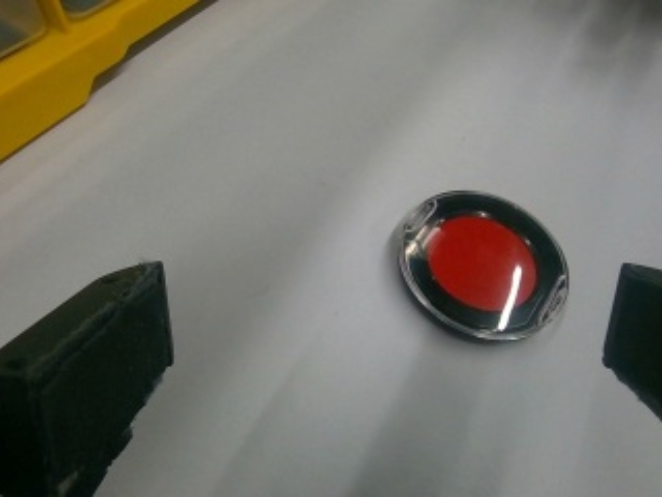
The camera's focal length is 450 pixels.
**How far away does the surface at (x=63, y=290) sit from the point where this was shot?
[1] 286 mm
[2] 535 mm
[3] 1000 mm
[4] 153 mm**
[4]

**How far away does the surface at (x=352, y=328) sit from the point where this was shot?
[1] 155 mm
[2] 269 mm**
[1]

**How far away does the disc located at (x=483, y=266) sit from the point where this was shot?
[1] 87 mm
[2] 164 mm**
[2]

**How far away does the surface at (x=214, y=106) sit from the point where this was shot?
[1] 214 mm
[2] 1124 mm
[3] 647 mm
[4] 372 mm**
[1]

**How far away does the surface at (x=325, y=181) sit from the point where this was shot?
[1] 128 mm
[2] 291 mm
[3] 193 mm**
[3]

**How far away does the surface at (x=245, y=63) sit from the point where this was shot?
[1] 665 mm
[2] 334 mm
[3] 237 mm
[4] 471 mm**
[3]

